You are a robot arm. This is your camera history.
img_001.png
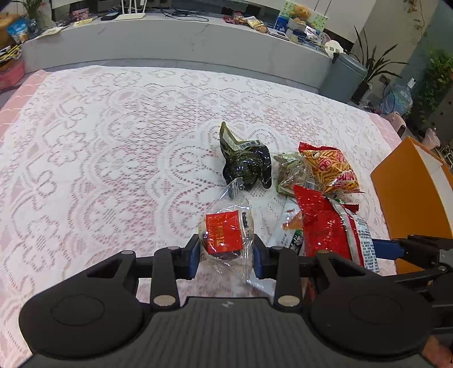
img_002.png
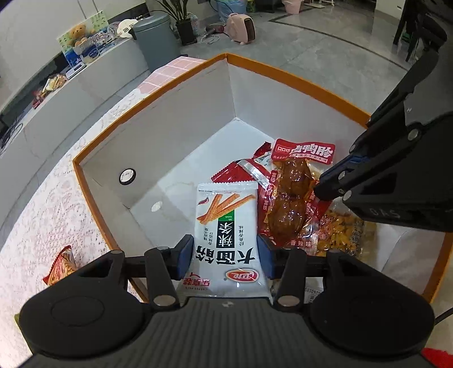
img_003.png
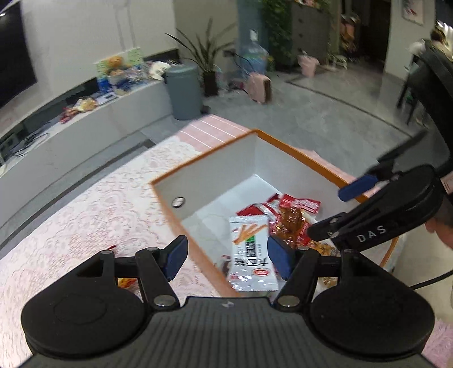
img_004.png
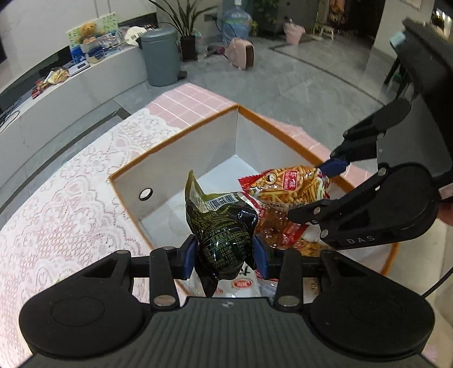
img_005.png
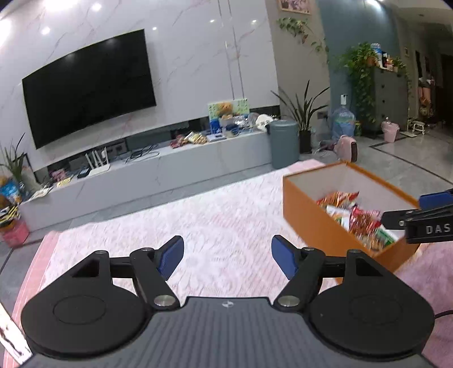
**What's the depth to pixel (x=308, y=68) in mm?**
1909 mm.

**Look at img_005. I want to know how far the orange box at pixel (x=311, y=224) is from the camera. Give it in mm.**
379 mm.

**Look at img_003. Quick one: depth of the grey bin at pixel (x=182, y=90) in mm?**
1349 mm.

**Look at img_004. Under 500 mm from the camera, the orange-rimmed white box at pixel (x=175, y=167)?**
Yes.

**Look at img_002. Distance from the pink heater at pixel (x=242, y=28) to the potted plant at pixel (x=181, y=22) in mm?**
509 mm.

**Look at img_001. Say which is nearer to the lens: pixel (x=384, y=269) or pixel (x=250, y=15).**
Pixel (x=384, y=269).

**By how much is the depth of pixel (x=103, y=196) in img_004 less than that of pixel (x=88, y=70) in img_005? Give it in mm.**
891 mm.

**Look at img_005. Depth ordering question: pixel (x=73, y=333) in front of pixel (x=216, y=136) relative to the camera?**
Yes.

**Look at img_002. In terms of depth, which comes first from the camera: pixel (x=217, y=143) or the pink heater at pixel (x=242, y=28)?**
Pixel (x=217, y=143).

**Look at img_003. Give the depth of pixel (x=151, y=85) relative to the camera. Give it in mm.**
1329 mm.

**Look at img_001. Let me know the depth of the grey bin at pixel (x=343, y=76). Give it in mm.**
1188 mm.

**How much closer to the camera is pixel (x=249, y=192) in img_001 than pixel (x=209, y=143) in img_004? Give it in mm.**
50 mm.

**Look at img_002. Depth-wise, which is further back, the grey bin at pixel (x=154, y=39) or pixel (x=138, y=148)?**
The grey bin at pixel (x=154, y=39).

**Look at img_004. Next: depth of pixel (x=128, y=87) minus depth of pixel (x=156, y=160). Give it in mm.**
1033 mm.

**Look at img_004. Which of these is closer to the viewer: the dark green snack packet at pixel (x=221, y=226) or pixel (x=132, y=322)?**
Pixel (x=132, y=322).

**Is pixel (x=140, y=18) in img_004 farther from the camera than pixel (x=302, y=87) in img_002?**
Yes.

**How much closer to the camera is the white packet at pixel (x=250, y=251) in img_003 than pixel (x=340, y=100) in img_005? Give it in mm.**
1913 mm.

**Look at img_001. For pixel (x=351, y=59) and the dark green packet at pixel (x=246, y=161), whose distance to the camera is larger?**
Pixel (x=351, y=59).

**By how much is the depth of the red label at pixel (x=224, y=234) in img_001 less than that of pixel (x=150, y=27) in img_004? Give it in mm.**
1051 mm.

